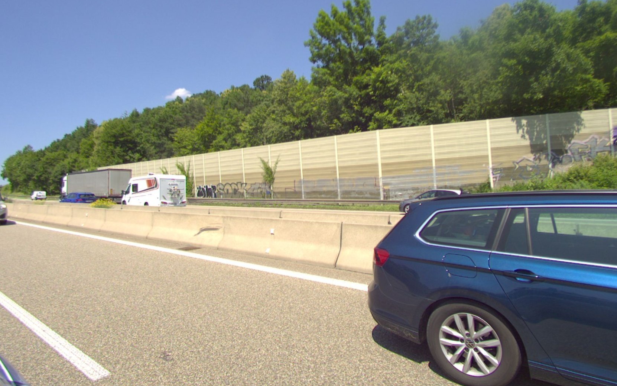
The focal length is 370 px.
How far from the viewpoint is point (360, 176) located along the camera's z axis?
30.2 metres

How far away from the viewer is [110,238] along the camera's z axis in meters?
11.8

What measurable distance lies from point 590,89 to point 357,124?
17.8 meters

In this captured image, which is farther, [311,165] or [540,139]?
[311,165]

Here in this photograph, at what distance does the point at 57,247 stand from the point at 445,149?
84.2 ft

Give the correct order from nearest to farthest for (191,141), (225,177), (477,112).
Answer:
(477,112) < (225,177) < (191,141)

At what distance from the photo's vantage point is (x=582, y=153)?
26914 millimetres

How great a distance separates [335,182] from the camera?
31.9 meters

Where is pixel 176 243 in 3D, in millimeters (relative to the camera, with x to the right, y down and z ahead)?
(-3613, 1332, 10071)

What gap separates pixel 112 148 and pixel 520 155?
6475cm

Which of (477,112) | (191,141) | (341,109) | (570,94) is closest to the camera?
(570,94)

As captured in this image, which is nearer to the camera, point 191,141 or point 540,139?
point 540,139

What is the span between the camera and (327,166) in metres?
32.3

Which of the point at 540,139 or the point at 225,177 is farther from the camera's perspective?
the point at 225,177

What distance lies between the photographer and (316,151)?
3298 cm

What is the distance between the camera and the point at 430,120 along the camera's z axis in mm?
29660

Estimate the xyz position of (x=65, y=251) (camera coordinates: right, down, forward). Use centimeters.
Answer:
(-608, 142, 913)

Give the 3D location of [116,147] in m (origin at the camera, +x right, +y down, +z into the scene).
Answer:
(-35.88, -8.23, 67.86)

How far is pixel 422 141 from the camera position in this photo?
28630mm

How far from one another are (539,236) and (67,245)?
11042mm

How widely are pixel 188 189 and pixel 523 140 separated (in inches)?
960

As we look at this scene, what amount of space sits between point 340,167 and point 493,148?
11.6 m

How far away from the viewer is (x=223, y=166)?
4125 centimetres
